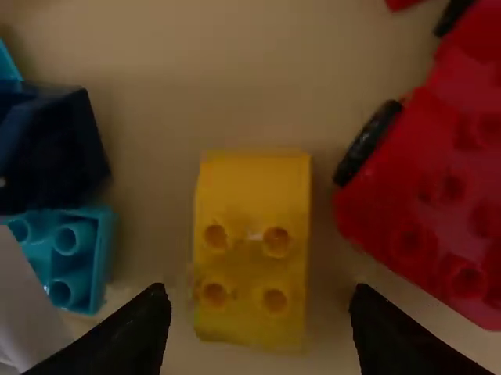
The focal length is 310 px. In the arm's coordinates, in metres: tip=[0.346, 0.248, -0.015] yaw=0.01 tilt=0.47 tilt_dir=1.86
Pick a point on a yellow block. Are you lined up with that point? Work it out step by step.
Yellow block: pixel (252, 273)
Where the gripper would land: (258, 301)
Offset right in the image ≈ 0.000 m
Offset up in the image ≈ 0.012 m
Image right, in the arm's axes = (cos(yaw), sin(yaw)) = (cos(0.01), sin(0.01)) = (1.000, 0.010)
Image up, in the arm's axes = (-sin(yaw), cos(yaw)) = (-0.010, 1.000)
Move = offset right · image right + offset up · image up = 0.000 · (1.000, 0.010) + 0.012 · (-0.010, 1.000) = (0.000, 0.012) m
New position = tip + move = (0.346, 0.248) + (0.000, 0.012) = (0.346, 0.260) m
Length of the move = √(0.000² + 0.012²) = 0.012 m
Lined up (within 0.02 m)? 0.012 < 0.02, so yes
